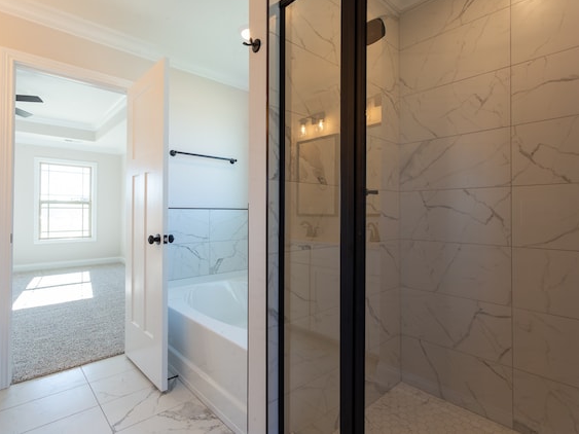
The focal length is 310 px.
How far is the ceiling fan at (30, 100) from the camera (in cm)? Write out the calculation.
Opposite edges: (15, 101), (43, 101)
True size ≈ 28.2 cm
Size in the image = 43 - 15 = 28 px
Depth = focal length × true size / size in the image = 310 × 28.2 / 28 = 312.2 cm
